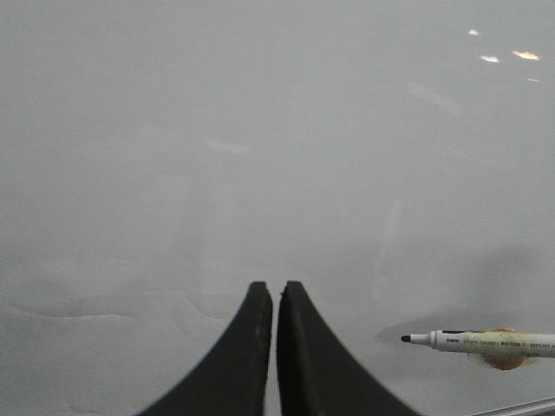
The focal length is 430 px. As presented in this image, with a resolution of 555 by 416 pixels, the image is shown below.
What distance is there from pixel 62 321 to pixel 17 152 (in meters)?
0.092

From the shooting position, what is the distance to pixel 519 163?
32.6 centimetres

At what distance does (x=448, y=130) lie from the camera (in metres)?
0.287

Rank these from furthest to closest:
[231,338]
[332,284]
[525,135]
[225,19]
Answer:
[525,135] → [332,284] → [225,19] → [231,338]

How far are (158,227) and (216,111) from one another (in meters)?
0.067

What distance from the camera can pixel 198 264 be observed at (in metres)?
0.243

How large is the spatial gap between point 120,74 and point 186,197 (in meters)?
0.067

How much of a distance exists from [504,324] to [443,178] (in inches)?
7.96

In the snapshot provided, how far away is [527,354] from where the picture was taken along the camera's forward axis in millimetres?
287

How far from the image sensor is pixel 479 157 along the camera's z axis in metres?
0.306

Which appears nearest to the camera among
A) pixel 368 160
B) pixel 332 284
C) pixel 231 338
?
pixel 231 338

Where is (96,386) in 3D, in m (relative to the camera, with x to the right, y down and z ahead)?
(-0.105, 0.113, 0.249)

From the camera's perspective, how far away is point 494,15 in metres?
0.279

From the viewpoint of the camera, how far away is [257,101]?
0.221 m

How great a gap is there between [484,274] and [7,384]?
345 millimetres

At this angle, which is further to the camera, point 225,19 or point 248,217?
point 248,217

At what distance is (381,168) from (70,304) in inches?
7.57

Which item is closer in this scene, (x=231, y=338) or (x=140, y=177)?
(x=231, y=338)

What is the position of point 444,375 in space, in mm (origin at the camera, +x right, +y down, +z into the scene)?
(155, 172, 402)

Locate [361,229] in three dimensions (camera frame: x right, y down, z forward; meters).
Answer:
(0.055, 0.026, 0.283)

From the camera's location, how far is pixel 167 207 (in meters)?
0.220

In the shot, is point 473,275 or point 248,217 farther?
point 473,275

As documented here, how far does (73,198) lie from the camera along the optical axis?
20.0cm
